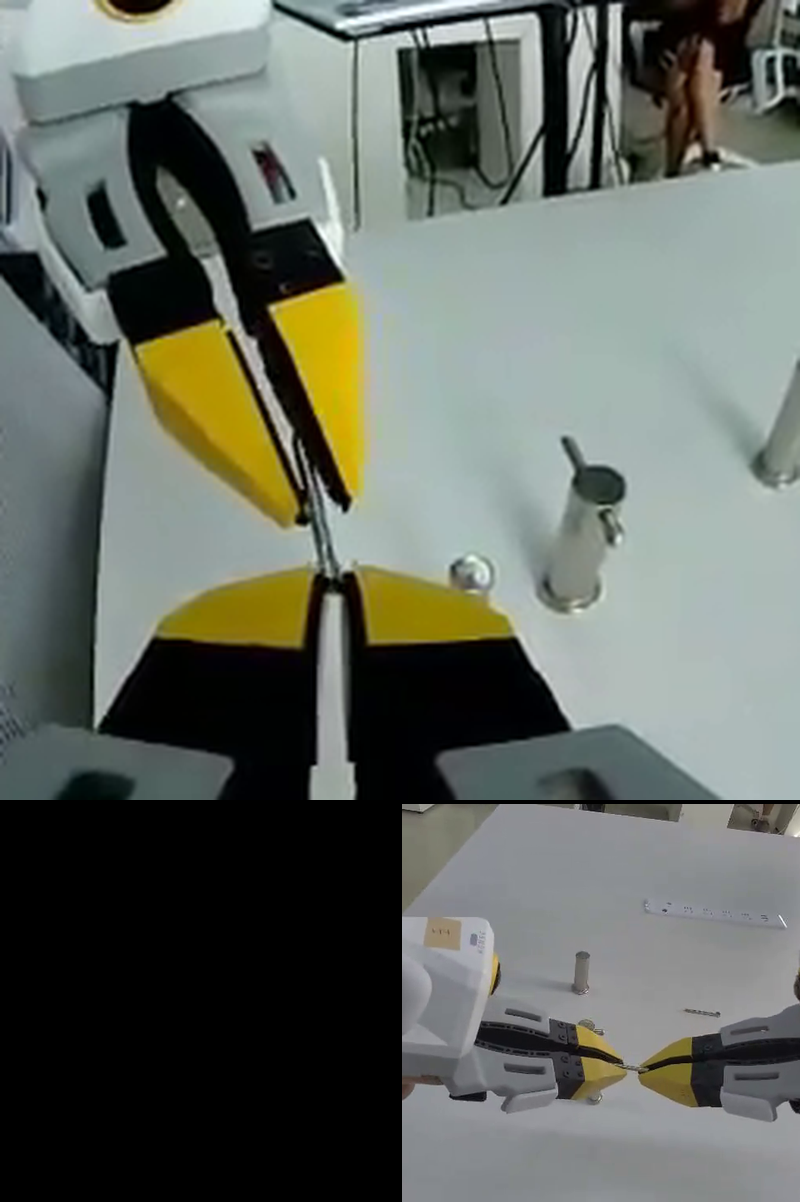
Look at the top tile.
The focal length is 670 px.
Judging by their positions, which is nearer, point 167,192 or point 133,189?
point 133,189

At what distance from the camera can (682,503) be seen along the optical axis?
29.0 centimetres

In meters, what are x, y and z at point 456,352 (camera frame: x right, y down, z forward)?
(0.033, -0.027, 0.388)

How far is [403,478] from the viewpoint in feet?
1.03

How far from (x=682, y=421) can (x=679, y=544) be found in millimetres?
82

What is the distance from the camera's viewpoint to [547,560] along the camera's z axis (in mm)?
273

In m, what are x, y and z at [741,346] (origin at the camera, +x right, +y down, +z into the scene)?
(0.214, -0.024, 0.376)

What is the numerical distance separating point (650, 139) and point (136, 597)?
8.135 feet

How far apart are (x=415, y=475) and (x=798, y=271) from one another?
0.35 metres

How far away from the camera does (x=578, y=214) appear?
52.5 centimetres

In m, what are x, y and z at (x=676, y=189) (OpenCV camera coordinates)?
(0.261, -0.181, 0.558)

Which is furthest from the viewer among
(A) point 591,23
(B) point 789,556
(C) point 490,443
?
(A) point 591,23

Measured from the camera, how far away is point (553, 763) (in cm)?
6.1

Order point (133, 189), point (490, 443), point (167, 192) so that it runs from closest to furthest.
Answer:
1. point (133, 189)
2. point (167, 192)
3. point (490, 443)

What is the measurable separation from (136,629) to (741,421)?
309 mm

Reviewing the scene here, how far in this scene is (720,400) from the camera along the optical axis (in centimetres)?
34.1

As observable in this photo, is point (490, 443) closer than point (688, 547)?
No

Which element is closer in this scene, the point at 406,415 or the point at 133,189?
the point at 133,189

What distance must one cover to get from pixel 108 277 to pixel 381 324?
0.924 feet

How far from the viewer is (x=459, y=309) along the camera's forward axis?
42.4 cm

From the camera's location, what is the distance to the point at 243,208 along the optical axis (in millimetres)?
161

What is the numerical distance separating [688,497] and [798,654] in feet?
0.32

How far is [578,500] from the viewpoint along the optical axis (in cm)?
21.7
